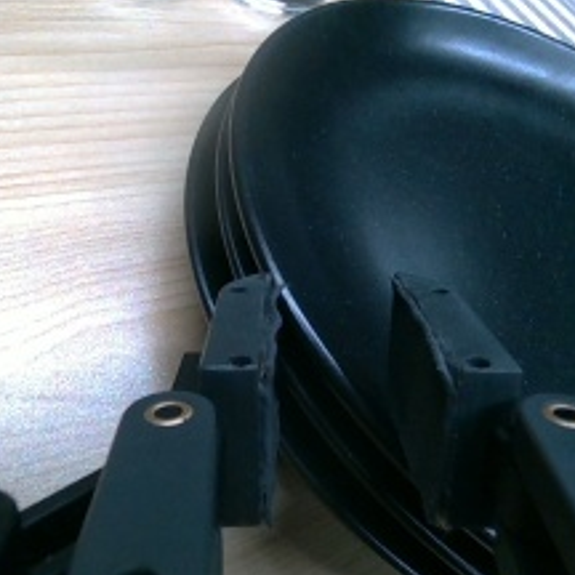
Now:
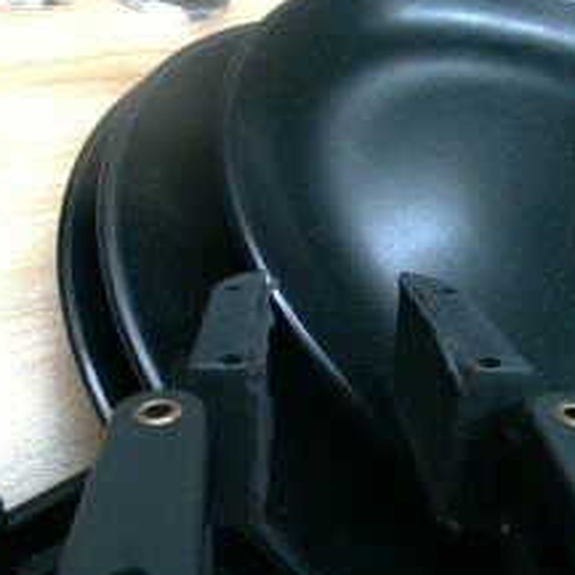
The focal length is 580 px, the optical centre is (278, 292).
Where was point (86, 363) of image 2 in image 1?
hidden
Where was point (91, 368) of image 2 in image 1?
hidden
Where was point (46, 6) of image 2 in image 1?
out of view
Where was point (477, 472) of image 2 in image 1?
on the gripper
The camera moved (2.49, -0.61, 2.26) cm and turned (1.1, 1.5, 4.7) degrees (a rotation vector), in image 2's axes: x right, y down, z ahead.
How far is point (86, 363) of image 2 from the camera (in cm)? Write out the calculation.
Same point in image 1: hidden, so can't triangulate
Depth by eye ≈ 9.8 cm
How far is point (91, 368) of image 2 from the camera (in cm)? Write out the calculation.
Same point in image 1: hidden, so can't triangulate
Depth by eye ≈ 9.7 cm
